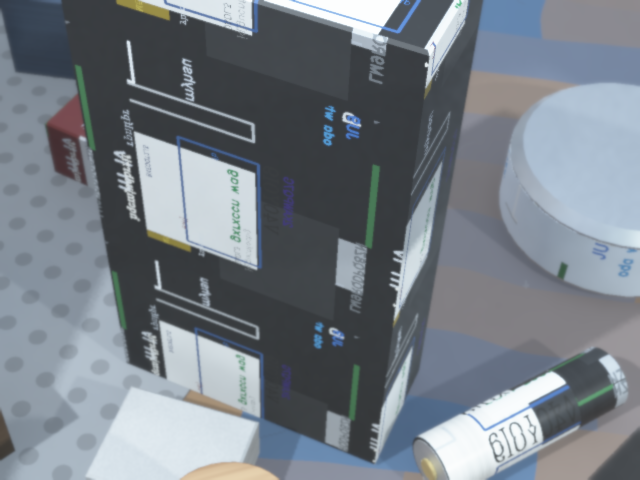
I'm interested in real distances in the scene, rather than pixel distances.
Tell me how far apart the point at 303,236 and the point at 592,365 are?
0.12 meters

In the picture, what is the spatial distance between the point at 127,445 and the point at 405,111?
5.81 inches

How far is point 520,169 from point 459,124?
4.53 inches

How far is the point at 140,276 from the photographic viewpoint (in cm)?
32.3

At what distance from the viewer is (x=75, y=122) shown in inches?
15.91

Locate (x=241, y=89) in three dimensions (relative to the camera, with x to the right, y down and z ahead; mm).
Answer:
(-18, -35, 249)

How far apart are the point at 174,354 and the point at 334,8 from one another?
155 mm

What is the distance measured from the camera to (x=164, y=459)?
12.60 inches

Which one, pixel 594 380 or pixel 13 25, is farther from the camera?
pixel 13 25

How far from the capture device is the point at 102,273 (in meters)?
0.39

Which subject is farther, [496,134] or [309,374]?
[496,134]

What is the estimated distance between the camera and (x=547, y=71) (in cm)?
47.5

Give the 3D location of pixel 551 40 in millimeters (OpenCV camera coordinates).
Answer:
(105, -90, 490)

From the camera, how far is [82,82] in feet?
0.89

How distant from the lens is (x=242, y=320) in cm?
31.6

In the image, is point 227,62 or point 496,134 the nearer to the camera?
point 227,62

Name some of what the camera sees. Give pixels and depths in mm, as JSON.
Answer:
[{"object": "battery", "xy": [522, 419], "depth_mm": 333}]

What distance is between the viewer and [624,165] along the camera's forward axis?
0.39 meters
